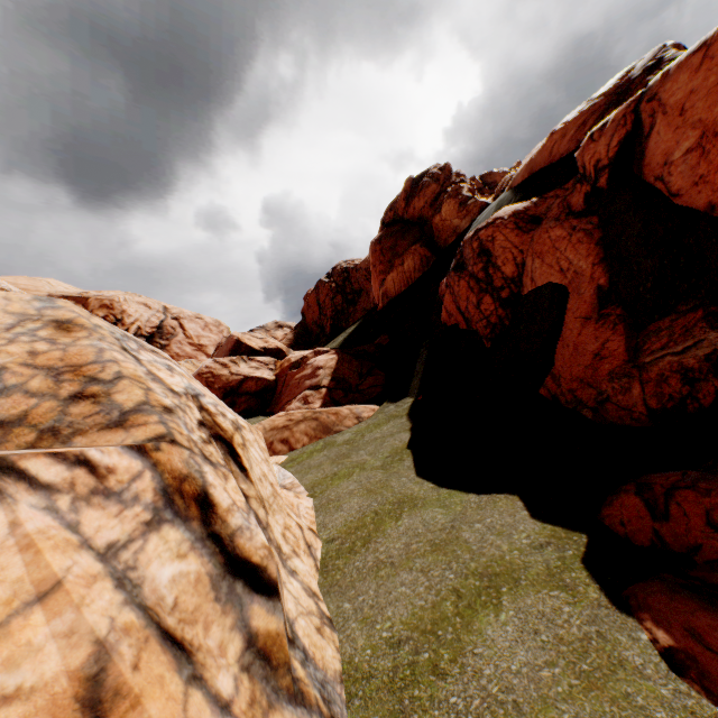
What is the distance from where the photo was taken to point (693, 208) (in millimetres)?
8555

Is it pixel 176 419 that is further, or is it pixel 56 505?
pixel 176 419

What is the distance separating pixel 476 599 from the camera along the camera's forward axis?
568 cm

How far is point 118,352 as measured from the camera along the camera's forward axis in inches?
228

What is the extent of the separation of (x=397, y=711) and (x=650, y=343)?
8.95 metres

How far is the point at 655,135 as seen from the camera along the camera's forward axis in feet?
30.5

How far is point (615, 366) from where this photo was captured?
29.5 ft

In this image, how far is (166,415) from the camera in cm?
506

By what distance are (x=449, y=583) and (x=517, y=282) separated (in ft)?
34.9

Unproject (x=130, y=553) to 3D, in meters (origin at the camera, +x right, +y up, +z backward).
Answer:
(-2.18, -1.86, -3.43)

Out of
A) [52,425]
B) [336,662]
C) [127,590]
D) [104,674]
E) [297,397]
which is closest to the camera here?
[104,674]

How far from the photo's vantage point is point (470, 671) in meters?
4.65

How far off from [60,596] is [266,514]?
3928 millimetres

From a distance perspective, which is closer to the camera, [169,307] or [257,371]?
[257,371]

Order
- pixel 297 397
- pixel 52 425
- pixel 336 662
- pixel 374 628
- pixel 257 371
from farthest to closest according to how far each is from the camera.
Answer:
pixel 257 371 → pixel 297 397 → pixel 374 628 → pixel 336 662 → pixel 52 425

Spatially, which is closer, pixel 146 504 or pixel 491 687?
pixel 146 504

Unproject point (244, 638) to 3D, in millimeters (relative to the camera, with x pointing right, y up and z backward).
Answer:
(-1224, -2980, -3822)

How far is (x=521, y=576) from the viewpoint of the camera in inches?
232

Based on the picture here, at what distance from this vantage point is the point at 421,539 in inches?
291

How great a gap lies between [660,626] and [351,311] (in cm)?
4484

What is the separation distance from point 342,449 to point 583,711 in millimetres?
10116

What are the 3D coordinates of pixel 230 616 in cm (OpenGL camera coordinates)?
(-138, -276, -385)

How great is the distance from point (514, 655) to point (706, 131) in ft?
36.0
